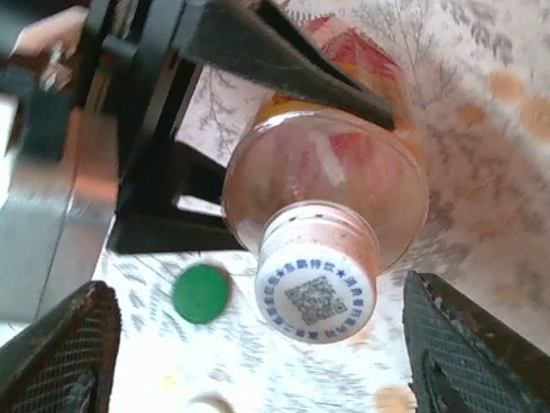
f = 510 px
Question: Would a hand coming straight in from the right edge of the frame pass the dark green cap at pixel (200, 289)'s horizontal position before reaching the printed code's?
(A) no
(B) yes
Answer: (A) no

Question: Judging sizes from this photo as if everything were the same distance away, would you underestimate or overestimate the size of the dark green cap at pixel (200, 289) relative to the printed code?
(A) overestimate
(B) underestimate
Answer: (B) underestimate

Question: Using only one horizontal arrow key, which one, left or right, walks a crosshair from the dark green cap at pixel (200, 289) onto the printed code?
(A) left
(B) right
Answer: (B) right

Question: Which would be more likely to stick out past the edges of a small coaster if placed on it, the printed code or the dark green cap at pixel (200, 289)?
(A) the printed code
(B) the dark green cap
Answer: (B) the dark green cap

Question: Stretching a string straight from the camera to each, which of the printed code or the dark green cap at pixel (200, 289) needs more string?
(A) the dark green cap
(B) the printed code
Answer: (A) the dark green cap

